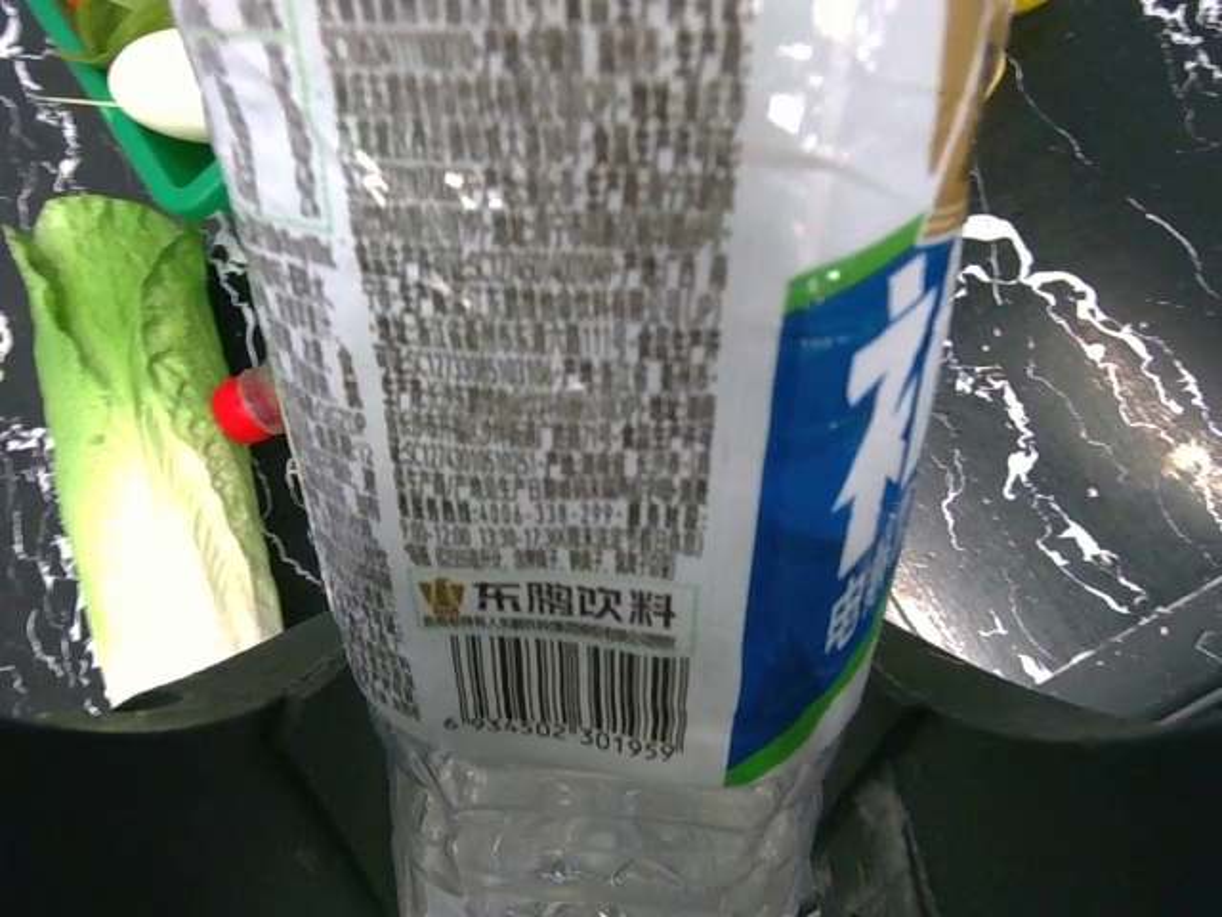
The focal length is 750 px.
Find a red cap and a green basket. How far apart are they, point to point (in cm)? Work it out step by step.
Red cap: pixel (231, 409), depth ≈ 34.1 cm
Green basket: pixel (180, 172), depth ≈ 35.0 cm
Gap across the image ≈ 11.7 cm
Depth gap = 35.0 − 34.1 = 0.9 cm
Distance = √(gap across the image² + depth gap²) = √(11.7² + 0.9²) = 11.7 cm
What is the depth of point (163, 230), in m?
0.366
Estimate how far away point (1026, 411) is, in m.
0.315
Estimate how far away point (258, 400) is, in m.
0.340
